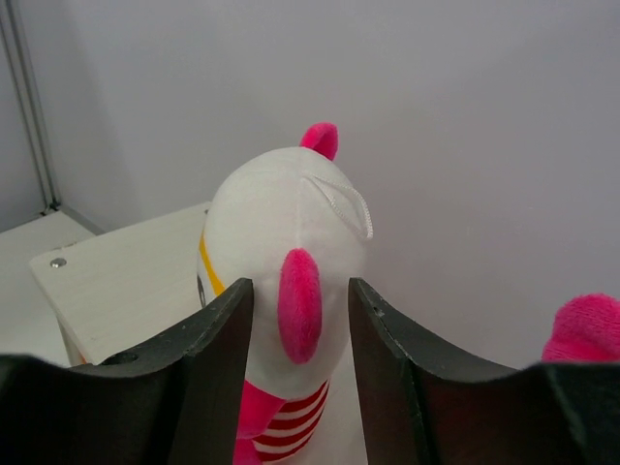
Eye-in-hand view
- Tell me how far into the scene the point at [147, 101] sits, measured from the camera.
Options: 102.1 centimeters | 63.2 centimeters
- 63.2 centimeters
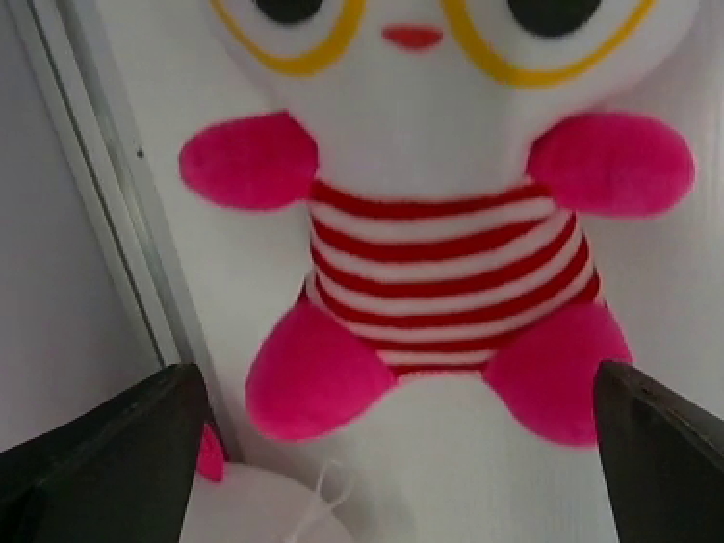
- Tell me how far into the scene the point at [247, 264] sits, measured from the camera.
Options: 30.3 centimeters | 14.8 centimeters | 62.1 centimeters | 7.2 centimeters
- 30.3 centimeters
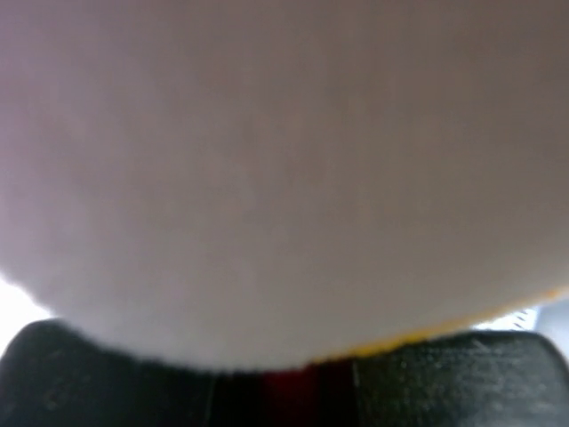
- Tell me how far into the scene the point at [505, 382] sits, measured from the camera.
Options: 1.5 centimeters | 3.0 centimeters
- 3.0 centimeters
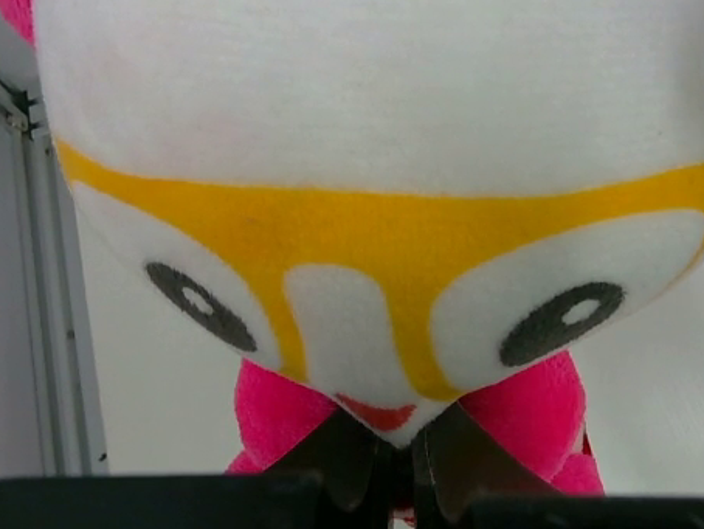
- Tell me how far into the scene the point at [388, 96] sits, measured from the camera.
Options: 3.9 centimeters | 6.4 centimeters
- 6.4 centimeters
